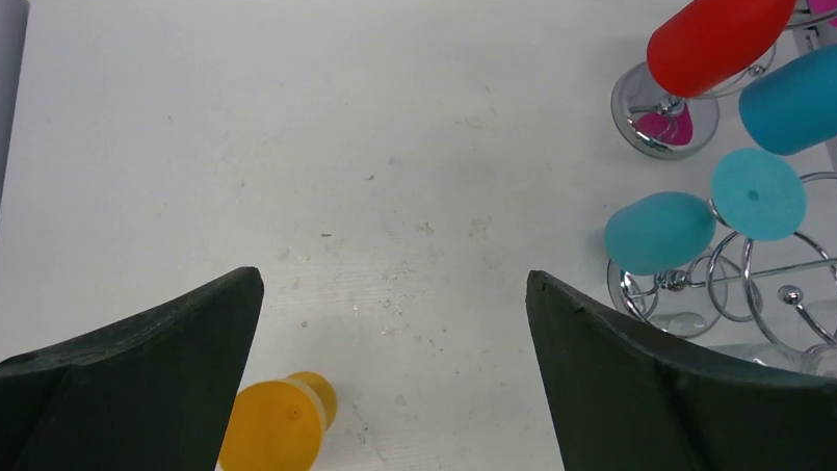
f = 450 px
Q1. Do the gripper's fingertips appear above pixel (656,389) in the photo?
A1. yes

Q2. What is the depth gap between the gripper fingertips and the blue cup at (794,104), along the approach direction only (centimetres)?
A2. approximately 24.8 cm

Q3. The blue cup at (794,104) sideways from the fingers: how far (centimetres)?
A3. right by 33.7 cm

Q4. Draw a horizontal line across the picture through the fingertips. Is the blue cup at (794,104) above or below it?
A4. above

